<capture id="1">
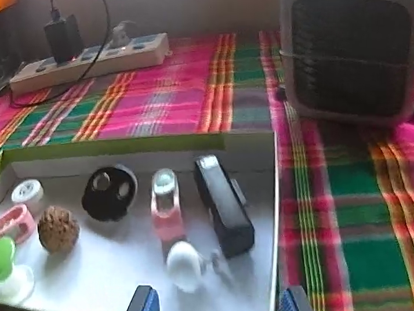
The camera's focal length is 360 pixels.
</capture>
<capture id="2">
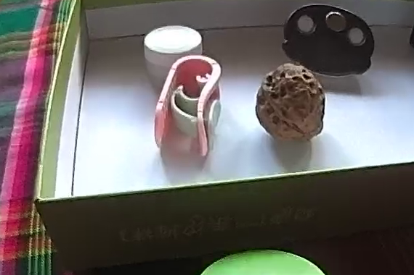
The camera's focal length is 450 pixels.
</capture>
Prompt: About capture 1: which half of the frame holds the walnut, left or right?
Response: Left.

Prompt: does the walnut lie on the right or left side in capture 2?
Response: Right.

